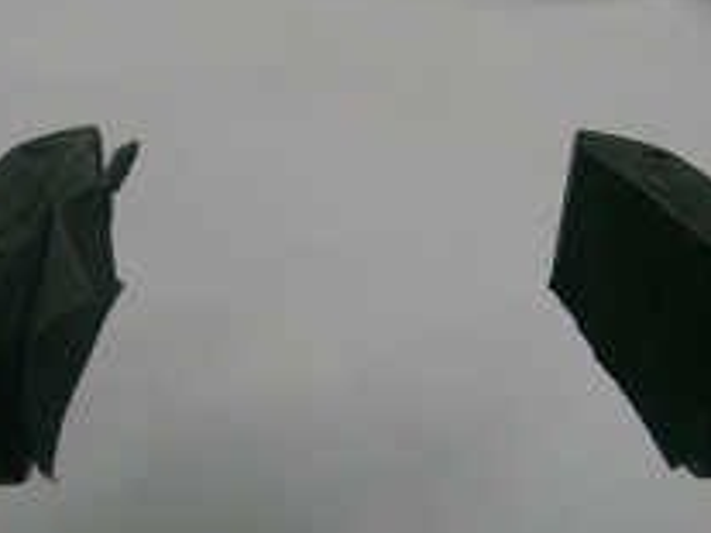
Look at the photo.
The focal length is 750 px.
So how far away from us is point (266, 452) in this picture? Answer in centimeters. 14.4 centimeters
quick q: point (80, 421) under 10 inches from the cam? yes
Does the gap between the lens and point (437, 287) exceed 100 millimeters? yes
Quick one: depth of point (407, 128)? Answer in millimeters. 227 millimeters
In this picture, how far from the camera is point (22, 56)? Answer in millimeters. 219 millimeters
